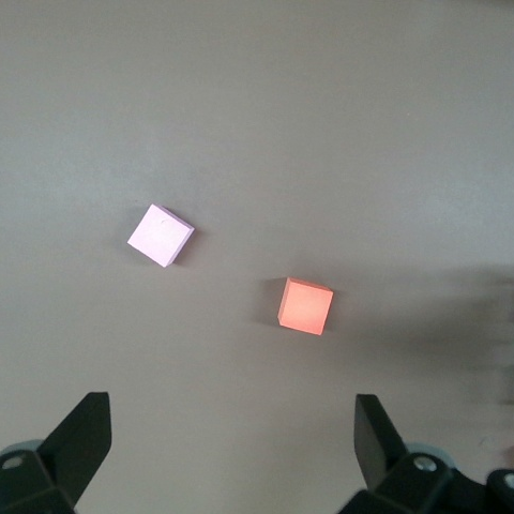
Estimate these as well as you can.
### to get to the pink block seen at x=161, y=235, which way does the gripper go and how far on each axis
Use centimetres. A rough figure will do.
12 cm left, 6 cm up, 40 cm forward.

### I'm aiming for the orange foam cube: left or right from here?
Right.

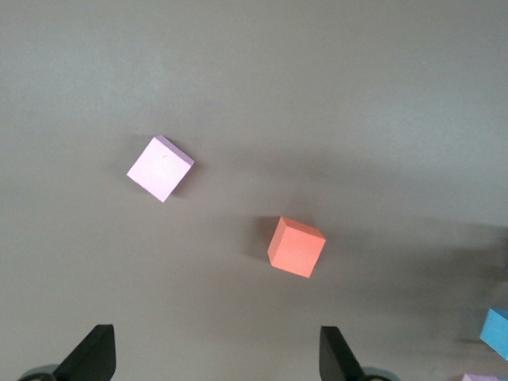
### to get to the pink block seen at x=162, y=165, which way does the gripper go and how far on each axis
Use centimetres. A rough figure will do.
9 cm left, 10 cm up, 30 cm forward.

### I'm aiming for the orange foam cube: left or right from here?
Right.

